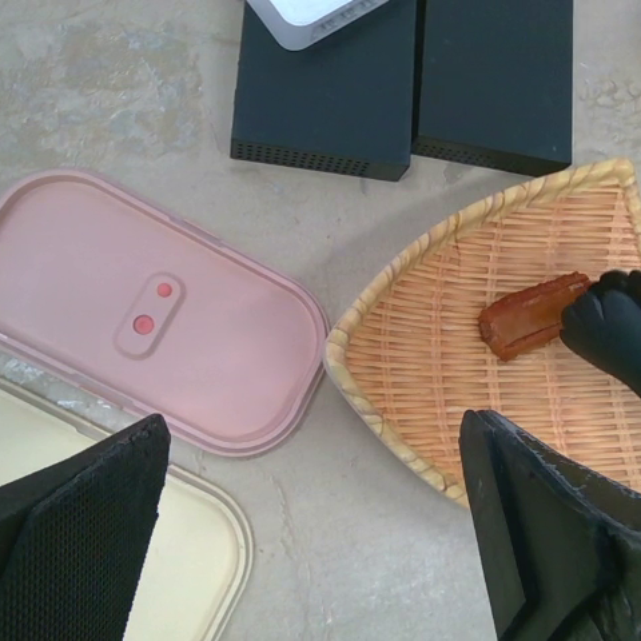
Query: In the frame, are the gripper jaws left or right of the pink lid?
A) right
B) left
Result: A)
Query: Compared to the food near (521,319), does the pink lid lie to the left or the right in this wrist-camera image?
A) left
B) right
Result: A)
